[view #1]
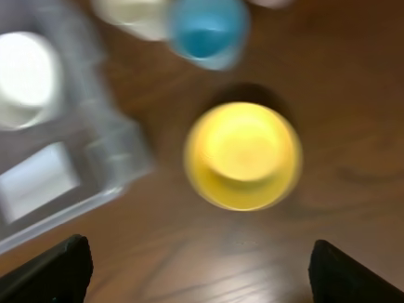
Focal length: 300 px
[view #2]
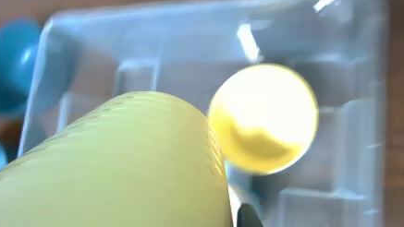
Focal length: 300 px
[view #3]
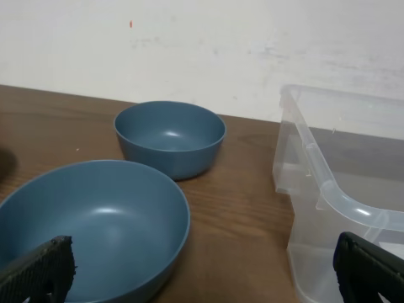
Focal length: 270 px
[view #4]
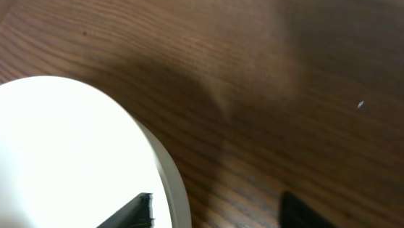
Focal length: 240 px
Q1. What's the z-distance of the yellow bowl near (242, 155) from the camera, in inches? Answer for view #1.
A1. 14.7 inches.

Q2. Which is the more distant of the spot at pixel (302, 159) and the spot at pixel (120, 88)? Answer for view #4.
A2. The spot at pixel (120, 88).

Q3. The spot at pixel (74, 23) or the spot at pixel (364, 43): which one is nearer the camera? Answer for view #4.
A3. The spot at pixel (364, 43).

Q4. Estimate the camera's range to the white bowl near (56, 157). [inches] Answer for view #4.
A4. 6.8 inches.

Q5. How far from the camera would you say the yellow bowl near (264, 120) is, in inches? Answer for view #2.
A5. 14.4 inches.

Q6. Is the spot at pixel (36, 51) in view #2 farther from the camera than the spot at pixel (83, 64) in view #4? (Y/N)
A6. Y.

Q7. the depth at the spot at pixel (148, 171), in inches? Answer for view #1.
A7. 15.7 inches.

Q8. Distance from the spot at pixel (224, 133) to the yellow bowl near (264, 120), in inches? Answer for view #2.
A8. 2.1 inches.

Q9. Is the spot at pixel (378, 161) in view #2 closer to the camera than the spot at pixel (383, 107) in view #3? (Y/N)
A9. Y.

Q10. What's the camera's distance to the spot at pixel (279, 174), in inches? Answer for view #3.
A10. 15.6 inches.

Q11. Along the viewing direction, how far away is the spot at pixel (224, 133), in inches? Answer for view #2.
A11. 14.1 inches.

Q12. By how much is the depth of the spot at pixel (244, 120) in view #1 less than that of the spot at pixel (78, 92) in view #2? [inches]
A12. 2.5 inches.

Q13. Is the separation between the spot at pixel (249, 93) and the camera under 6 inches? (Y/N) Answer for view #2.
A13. N.

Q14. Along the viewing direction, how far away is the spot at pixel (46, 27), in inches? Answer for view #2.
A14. 15.2 inches.

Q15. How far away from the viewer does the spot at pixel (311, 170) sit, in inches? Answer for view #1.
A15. 14.2 inches.

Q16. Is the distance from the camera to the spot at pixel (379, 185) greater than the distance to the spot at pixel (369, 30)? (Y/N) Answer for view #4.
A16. N.

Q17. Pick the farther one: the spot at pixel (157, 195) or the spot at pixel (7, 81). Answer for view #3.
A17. The spot at pixel (7, 81).

